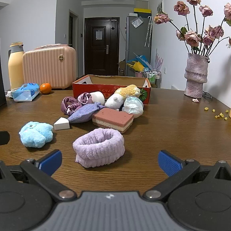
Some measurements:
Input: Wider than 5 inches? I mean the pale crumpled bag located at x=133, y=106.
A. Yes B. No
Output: B. No
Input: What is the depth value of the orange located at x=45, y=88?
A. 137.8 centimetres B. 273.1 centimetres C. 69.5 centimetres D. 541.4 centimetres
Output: C. 69.5 centimetres
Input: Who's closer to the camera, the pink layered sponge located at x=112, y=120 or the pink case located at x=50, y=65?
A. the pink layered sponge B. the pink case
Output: A. the pink layered sponge
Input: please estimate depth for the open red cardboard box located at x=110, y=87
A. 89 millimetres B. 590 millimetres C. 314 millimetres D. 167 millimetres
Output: B. 590 millimetres
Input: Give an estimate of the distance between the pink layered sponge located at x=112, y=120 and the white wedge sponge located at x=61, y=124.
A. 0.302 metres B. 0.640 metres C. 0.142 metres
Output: C. 0.142 metres
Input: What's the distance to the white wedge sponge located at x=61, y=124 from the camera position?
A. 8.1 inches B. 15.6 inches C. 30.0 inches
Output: B. 15.6 inches
